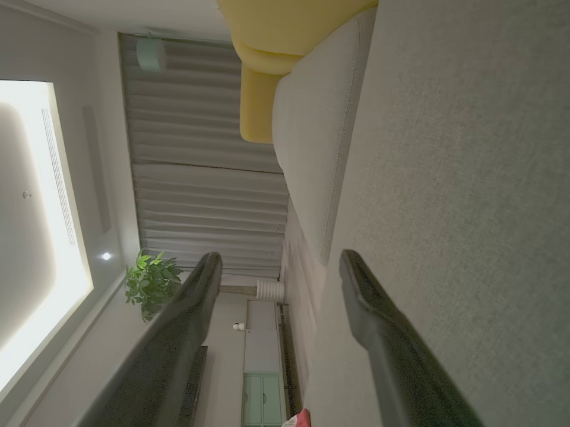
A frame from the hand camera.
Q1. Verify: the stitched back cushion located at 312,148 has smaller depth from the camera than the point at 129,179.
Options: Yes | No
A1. Yes

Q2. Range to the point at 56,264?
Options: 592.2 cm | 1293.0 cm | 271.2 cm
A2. 271.2 cm

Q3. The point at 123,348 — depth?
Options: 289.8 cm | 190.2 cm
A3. 289.8 cm

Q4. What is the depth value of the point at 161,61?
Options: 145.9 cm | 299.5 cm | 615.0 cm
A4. 299.5 cm

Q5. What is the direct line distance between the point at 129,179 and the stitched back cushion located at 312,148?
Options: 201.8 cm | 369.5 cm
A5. 369.5 cm

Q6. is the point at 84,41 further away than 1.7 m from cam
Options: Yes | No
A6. Yes

